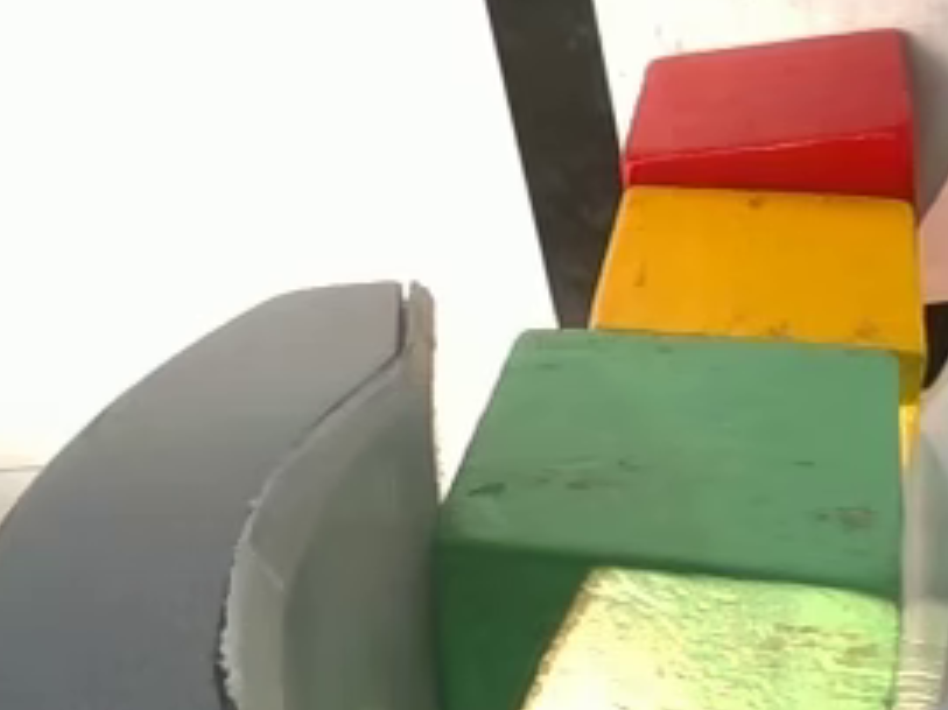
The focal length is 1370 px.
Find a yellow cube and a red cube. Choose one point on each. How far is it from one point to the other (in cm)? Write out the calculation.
Yellow cube: at (704, 260), depth ≈ 18.3 cm
Red cube: at (806, 113), depth ≈ 19.7 cm
Difference across the image ≈ 2.9 cm
Depth difference = 19.7 − 18.3 = 1.4 cm
Total distance = √(difference across the image² + depth difference²) = √(2.9² + 1.4²) = 3.2 cm
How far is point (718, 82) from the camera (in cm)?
21.3
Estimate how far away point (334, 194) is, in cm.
25.6
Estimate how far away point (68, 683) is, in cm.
7.8
